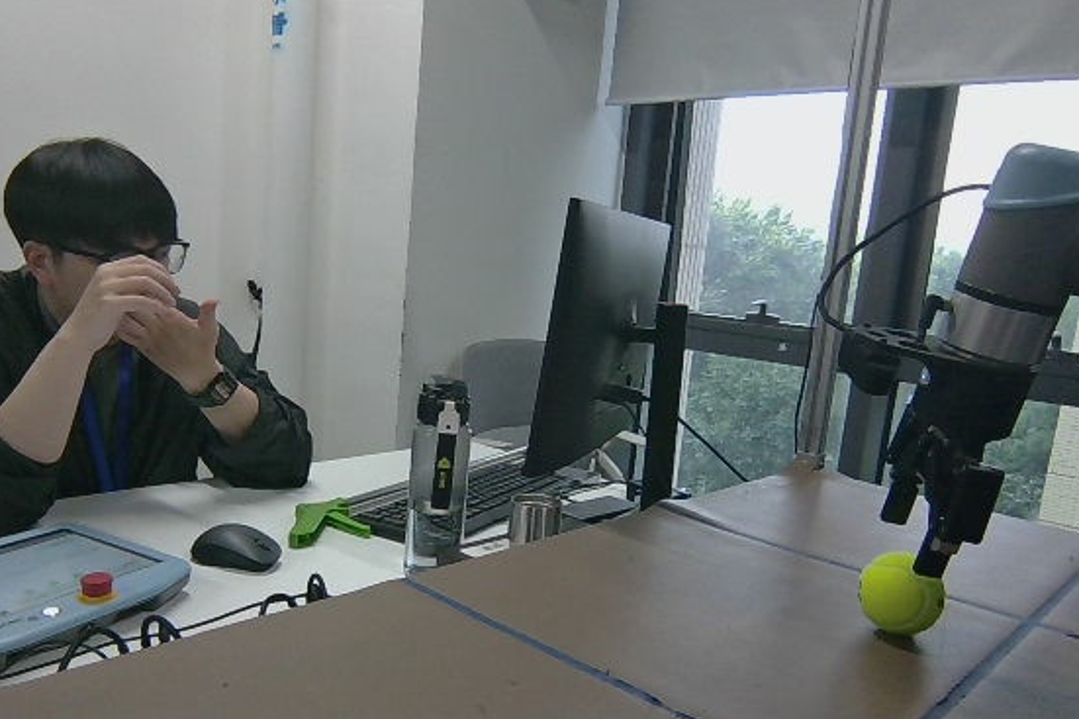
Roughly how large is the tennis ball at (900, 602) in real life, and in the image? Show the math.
Physical span ≈ 6.5 cm
Endpoints: (900, 553), (900, 633)
Span in pixels = 633 - 553 = 80 px
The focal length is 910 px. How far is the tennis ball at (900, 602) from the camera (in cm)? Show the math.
Distance from the camera = focal length · physical span / span in pixels = 910 · 6.5 / 80 = 73.9 cm
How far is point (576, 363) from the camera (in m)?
1.089
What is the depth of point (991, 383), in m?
0.639
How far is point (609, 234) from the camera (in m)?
1.106
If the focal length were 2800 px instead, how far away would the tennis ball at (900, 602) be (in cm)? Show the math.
Distance from the camera = focal length · physical span / span in pixels = 2800 · 6.5 / 80 = 227.5 cm
